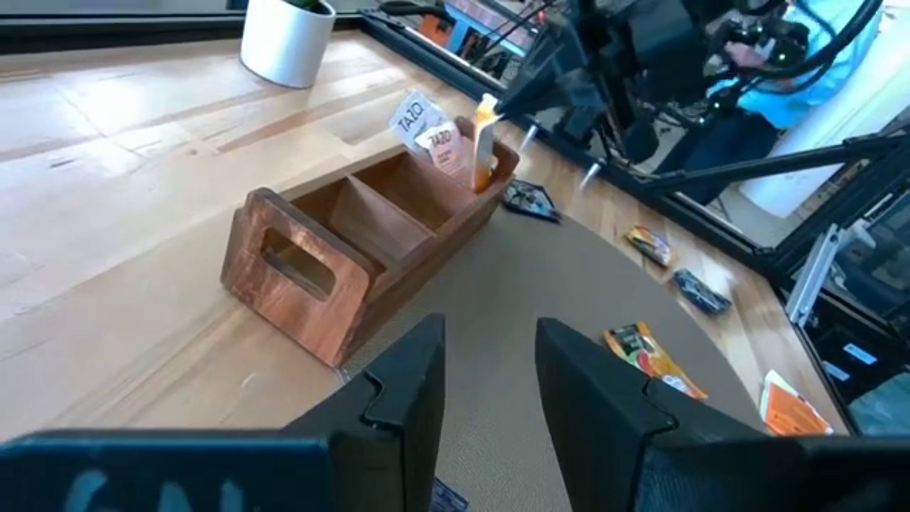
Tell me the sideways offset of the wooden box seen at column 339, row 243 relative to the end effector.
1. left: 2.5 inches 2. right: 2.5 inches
1
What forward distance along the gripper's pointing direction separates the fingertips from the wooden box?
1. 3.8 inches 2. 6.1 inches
1
